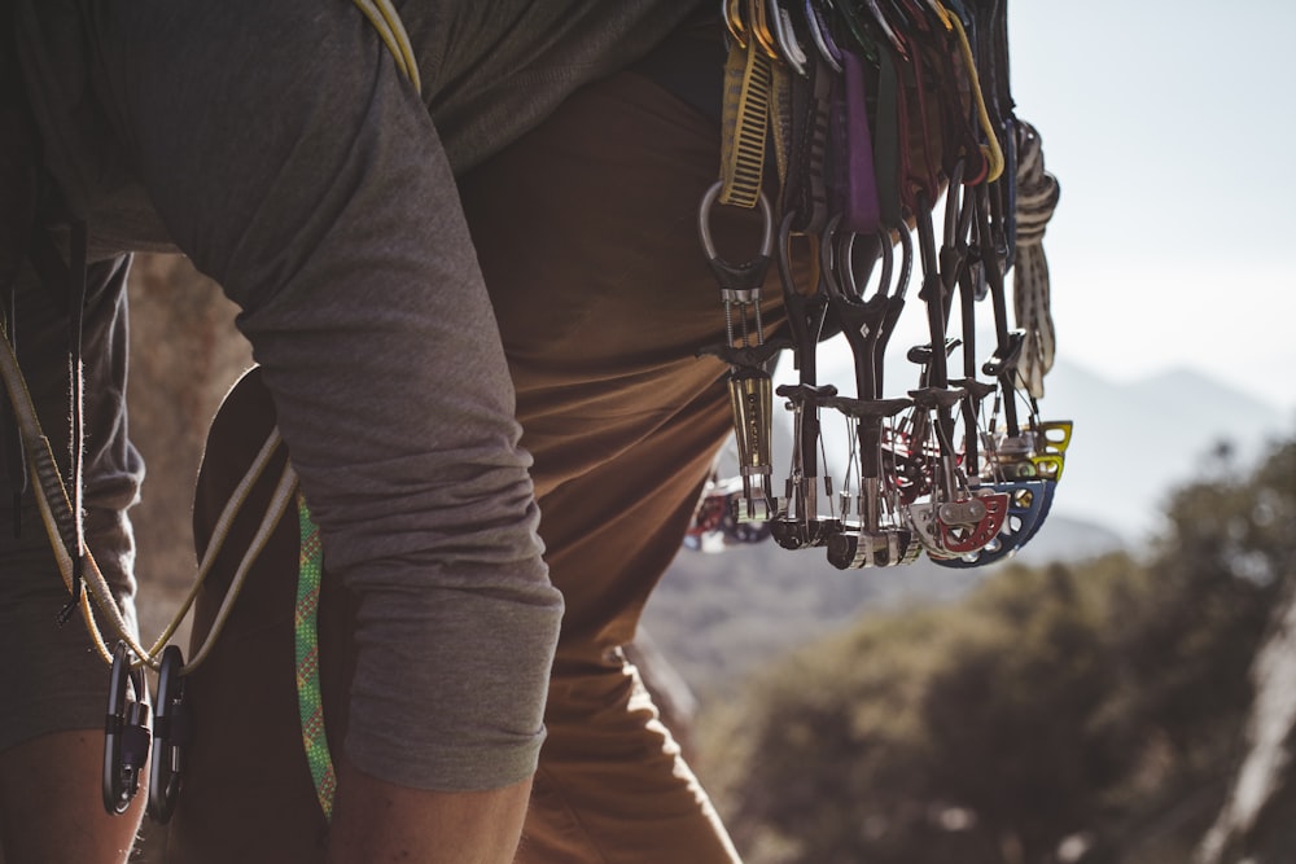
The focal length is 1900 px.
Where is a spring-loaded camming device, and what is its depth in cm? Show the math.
Position in the image: (747, 359)
Edge pixels: (718, 183), (760, 520)
Size in the image = sqrt((760 - 718)**2 + (520 - 183)**2) = 340 px
True size ~ 18.8 cm
Distance from the camera = focal length * true size / size in the image = 1900 * 18.8 / 340 = 105.1 cm
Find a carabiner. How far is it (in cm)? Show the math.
Position in the image: (125, 733)
Edge pixels: (121, 812), (125, 643)
Size in the image = sqrt((125 - 121)**2 + (812 - 643)**2) = 169 px
True size ~ 9.6 cm
Distance from the camera = focal length * true size / size in the image = 1900 * 9.6 / 169 = 107.9 cm
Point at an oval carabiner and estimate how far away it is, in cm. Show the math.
Position in the image: (169, 737)
Edge pixels: (162, 823), (174, 645)
Size in the image = sqrt((174 - 162)**2 + (823 - 645)**2) = 178 px
True size ~ 10.0 cm
Distance from the camera = focal length * true size / size in the image = 1900 * 10.0 / 178 = 106.7 cm
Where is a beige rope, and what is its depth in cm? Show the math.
Position in the image: (1033, 261)
Edge pixels: (1028, 123), (1036, 398)
Size in the image = sqrt((1036 - 1028)**2 + (398 - 123)**2) = 275 px
True size ~ 18.4 cm
Distance from the camera = focal length * true size / size in the image = 1900 * 18.4 / 275 = 127.1 cm
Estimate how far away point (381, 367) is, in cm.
89.1
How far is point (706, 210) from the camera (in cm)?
102.3
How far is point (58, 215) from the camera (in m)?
1.043
